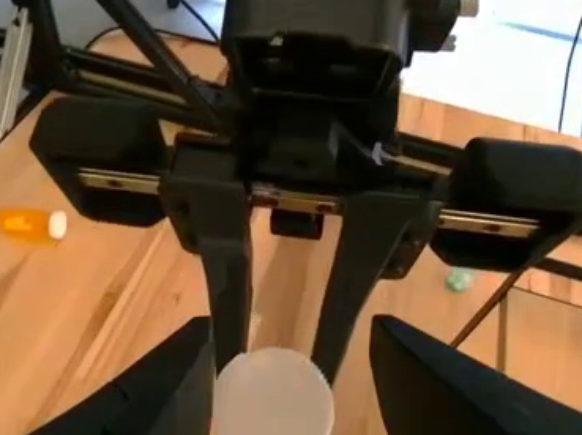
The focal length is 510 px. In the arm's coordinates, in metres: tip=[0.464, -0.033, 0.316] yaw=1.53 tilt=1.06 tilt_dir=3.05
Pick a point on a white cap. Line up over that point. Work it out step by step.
White cap: pixel (272, 413)
Going straight down, the gripper lands at: (297, 352)
Error right in the image ≈ -0.006 m
Error up in the image ≈ -0.011 m
Image right, in the arm's axes = (cos(yaw), sin(yaw)) = (cos(1.53), sin(1.53)) = (0.041, 0.999)
Image up, in the arm's axes = (-sin(yaw), cos(yaw)) = (-0.999, 0.041)
Move = error right × image right + error up × image up = -0.006 × (0.041, 0.999) + (-0.011) × (-0.999, 0.041) = (0.011, -0.006) m
Target = tip + move = (0.464, -0.033) + (0.011, -0.006) = (0.475, -0.039) m
Length of the move = √(0.011² + (-0.006)²) = 0.013 m
Already lined up (within 0.02 m)? 0.013 < 0.02, so yes
